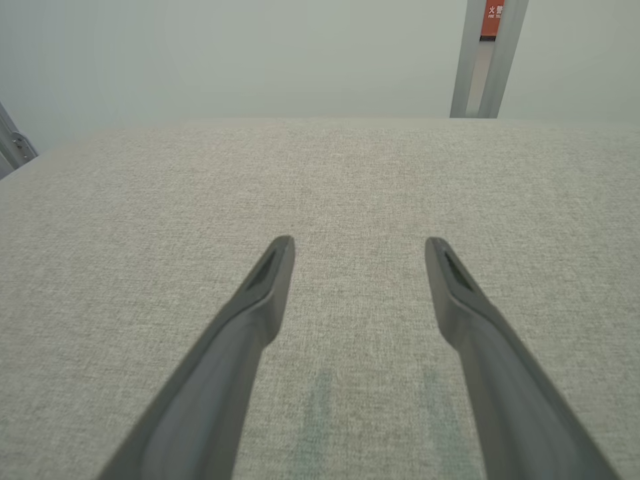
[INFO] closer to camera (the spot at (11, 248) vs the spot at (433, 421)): spot at (433, 421)
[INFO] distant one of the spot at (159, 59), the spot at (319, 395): spot at (159, 59)
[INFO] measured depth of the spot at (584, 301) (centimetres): 15.3
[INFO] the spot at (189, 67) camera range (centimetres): 60.5
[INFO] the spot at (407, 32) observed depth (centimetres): 52.7
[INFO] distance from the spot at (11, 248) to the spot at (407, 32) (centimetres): 59.3
